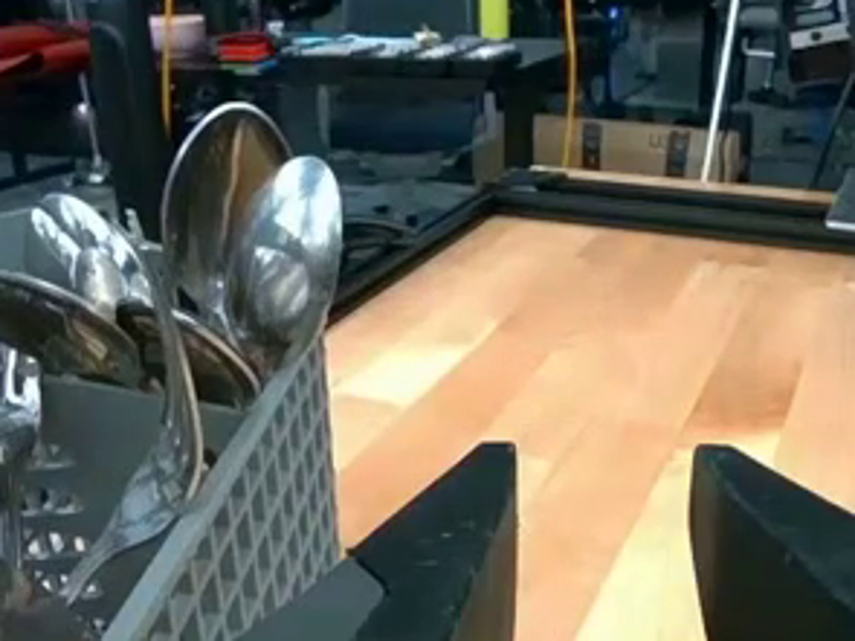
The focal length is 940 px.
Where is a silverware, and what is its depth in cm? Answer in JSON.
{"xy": [36, 314], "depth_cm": 22.1}
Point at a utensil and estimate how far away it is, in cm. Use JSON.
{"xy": [288, 242], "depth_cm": 24.2}
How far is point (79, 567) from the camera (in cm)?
18.5
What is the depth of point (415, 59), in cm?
217.7
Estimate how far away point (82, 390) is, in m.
0.218
